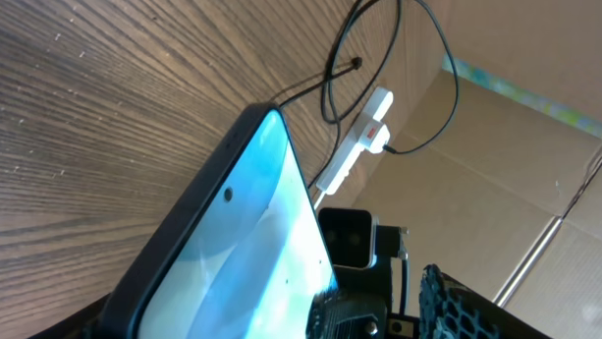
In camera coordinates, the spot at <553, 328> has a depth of 745 mm.
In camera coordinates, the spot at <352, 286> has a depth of 223 mm.
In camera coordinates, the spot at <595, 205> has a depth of 755 mm.
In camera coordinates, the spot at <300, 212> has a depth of 115 mm.
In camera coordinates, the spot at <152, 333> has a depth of 62 mm.
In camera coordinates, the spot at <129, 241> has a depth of 258 mm.
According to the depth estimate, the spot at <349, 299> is 167 mm from the camera.
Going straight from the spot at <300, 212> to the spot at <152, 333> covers 63 mm.
